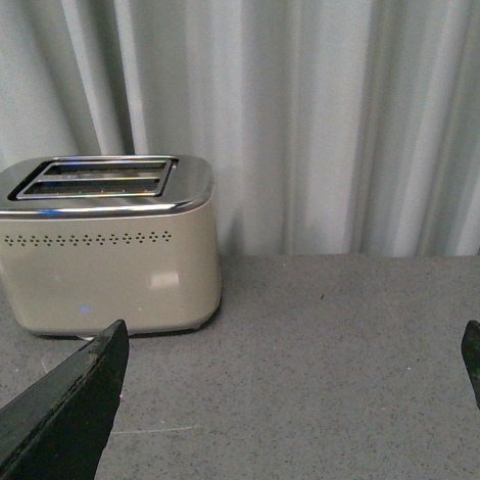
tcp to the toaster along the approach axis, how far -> Around 280 millimeters
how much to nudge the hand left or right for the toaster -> Left by 167 millimeters
